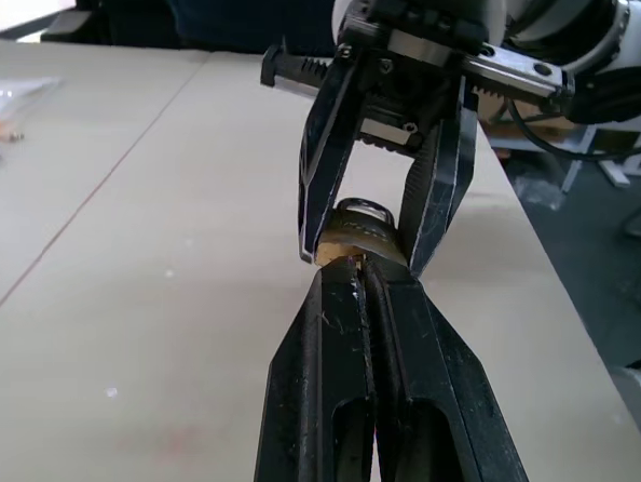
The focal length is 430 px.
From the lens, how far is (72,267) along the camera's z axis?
296 mm

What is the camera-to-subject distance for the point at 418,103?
148mm

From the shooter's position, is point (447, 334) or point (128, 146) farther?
point (128, 146)

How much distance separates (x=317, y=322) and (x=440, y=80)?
0.106m

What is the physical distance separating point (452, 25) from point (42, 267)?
29.8 cm

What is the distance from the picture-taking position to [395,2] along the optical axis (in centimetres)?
13.6

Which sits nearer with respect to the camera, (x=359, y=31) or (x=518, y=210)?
(x=359, y=31)

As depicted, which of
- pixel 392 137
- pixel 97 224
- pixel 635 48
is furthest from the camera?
pixel 97 224

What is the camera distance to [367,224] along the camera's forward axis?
0.378ft

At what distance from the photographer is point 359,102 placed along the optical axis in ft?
0.443

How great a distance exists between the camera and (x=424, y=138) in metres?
0.154

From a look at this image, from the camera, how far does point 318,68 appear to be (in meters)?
0.167

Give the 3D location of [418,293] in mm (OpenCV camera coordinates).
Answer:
(17, 9, 75)

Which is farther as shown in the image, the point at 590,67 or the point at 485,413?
the point at 590,67

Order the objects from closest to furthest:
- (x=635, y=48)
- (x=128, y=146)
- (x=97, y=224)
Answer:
(x=635, y=48), (x=97, y=224), (x=128, y=146)

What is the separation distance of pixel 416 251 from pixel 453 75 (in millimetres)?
66

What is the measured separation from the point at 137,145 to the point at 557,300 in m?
0.401

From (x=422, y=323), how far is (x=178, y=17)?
76.7cm

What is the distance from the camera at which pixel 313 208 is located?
0.116 m

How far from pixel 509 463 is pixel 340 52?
0.125 m

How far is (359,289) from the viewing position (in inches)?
3.18

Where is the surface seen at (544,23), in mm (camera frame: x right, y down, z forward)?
(126, -123, 237)

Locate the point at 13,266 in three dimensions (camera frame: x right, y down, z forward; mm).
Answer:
(-214, 18, 293)
